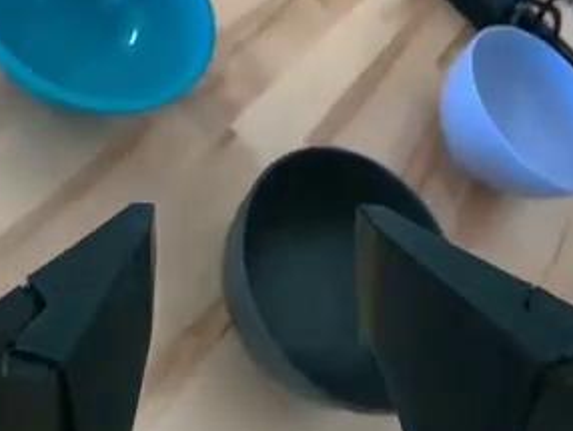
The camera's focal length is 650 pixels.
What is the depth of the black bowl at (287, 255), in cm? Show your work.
True size: about 14.5 cm
Edges: (292, 390), (355, 153)
Size in pixels = sqrt((355 - 292)^2 + (390 - 153)^2) = 245 px
Depth = focal length * true size / size in pixels = 650 * 14.5 / 245 = 38.5 cm
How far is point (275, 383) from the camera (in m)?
0.39
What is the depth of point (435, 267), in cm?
8.0
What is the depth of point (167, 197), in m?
0.41
